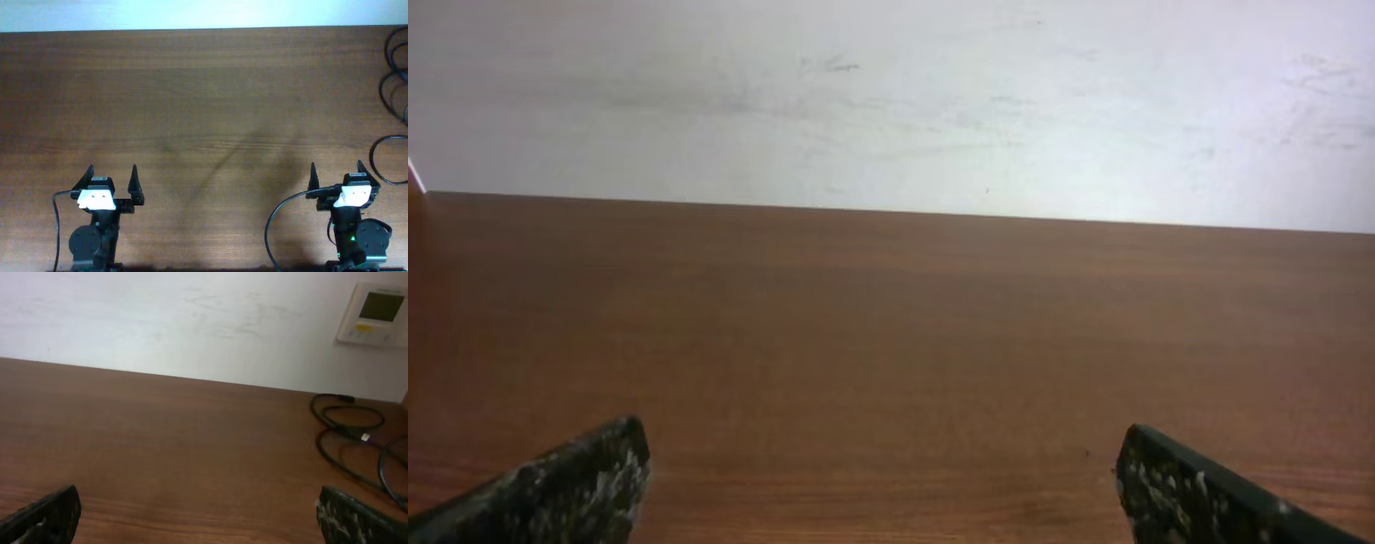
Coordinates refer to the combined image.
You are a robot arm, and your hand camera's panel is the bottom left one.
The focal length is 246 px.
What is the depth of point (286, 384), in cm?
63.5
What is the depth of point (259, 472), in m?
0.355
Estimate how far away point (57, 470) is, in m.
0.313
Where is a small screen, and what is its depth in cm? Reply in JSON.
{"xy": [378, 313], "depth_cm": 53.4}
